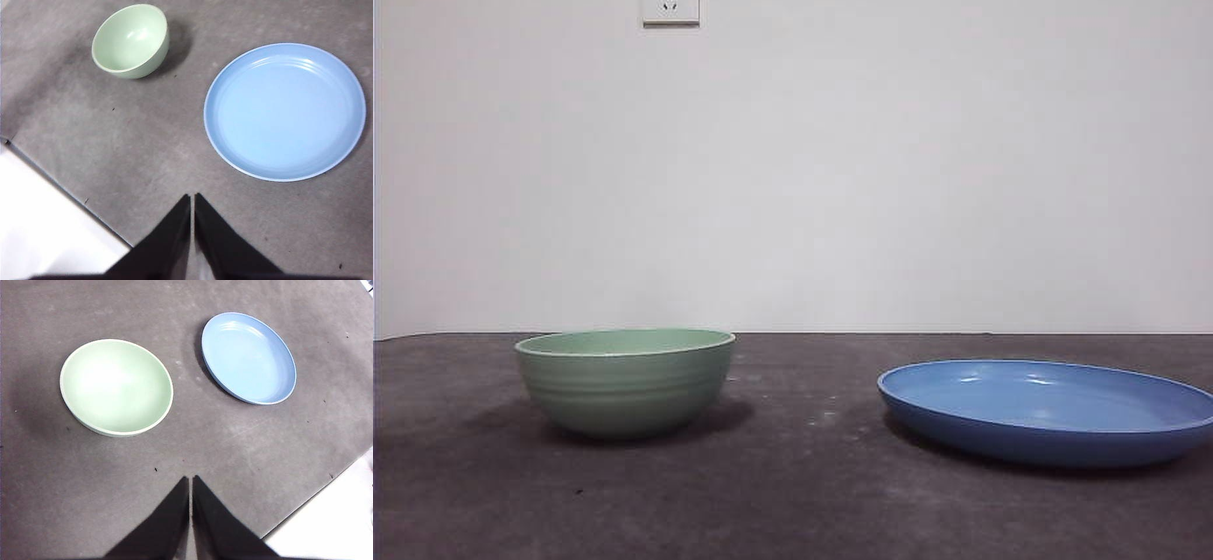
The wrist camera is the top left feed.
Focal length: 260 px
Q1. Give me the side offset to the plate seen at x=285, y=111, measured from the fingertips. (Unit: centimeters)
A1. right by 13.0 centimeters

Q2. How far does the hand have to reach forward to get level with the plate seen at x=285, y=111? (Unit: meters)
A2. 0.250 meters

